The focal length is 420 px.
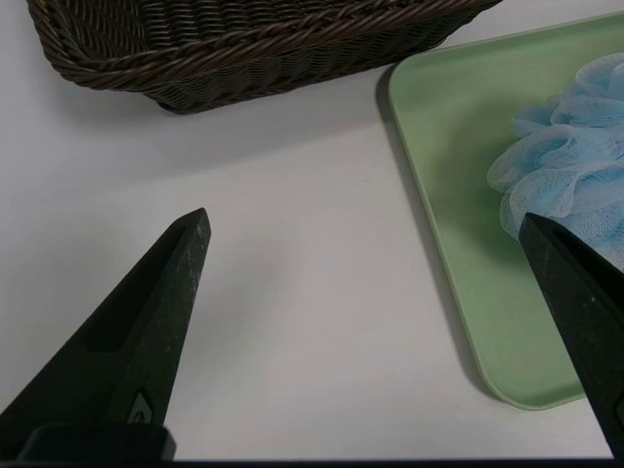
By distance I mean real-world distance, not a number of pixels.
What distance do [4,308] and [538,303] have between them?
0.367m

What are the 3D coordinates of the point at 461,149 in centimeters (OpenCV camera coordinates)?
(11.4, -6.4, 31.4)

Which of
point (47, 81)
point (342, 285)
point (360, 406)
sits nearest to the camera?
point (360, 406)

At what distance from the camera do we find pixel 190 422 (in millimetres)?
270

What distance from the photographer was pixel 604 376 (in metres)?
0.082

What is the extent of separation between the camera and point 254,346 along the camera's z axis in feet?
0.923

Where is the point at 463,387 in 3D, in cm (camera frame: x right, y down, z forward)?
(10.1, 10.1, 27.1)

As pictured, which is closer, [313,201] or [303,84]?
[313,201]

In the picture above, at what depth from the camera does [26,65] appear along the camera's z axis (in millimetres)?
345

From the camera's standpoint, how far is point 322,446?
264 millimetres

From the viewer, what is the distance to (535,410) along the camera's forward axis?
0.259 m

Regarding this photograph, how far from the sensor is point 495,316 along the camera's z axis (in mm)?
280

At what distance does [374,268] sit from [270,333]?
0.084m

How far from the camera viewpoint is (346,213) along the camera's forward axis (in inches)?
12.01

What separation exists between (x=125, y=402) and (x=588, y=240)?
0.240m

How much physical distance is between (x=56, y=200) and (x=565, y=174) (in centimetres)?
33.6

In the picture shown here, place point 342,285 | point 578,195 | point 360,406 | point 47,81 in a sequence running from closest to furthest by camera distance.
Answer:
point 578,195
point 360,406
point 342,285
point 47,81

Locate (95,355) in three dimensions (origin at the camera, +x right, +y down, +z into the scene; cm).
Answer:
(-3.7, 2.1, 7.3)

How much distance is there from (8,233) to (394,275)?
0.911 feet

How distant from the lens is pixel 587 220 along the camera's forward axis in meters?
0.221

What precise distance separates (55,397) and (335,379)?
227mm

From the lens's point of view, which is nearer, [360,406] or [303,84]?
[360,406]

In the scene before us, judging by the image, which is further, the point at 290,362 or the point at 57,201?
the point at 57,201
